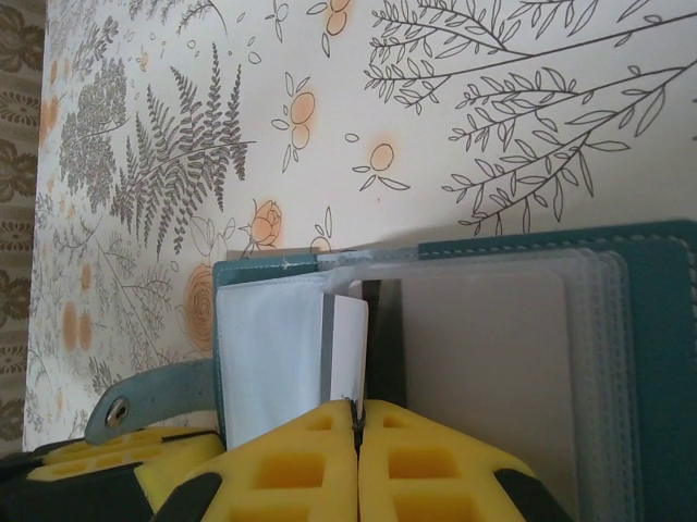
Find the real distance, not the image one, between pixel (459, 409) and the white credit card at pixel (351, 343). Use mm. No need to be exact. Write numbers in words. thirty millimetres
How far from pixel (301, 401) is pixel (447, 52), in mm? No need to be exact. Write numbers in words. one hundred ten millimetres
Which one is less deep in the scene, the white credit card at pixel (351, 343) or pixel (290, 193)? the white credit card at pixel (351, 343)
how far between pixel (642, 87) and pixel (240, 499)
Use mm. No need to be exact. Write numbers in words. one hundred millimetres
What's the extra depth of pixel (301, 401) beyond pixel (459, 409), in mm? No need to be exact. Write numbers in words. thirty-four millimetres
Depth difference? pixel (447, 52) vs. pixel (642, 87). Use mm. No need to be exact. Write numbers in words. twenty-nine millimetres
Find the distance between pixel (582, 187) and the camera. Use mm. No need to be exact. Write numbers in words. eighty-eight millimetres
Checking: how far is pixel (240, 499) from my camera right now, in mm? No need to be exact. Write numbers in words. fifty-six millimetres
